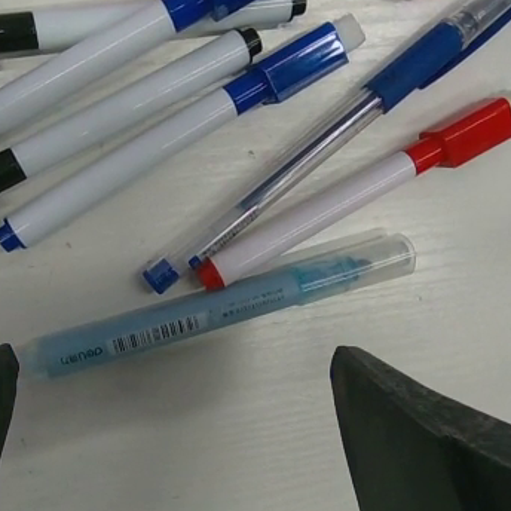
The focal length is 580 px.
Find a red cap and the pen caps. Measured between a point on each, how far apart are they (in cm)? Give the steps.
Red cap: pixel (467, 134), depth ≈ 16.9 cm
Pen caps: pixel (293, 60), depth ≈ 15.1 cm
Gap in the image plane ≈ 5.6 cm
Depth gap = 16.9 − 15.1 = 1.8 cm
Total distance = √(gap in the image plane² + depth gap²) = √(5.6² + 1.8²) = 5.9 cm
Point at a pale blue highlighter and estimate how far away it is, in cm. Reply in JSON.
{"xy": [214, 309], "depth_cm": 16.6}
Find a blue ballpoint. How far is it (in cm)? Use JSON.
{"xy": [370, 94], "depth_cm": 16.5}
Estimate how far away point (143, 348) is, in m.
0.164
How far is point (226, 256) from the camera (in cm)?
16.6
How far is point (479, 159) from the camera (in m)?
0.185
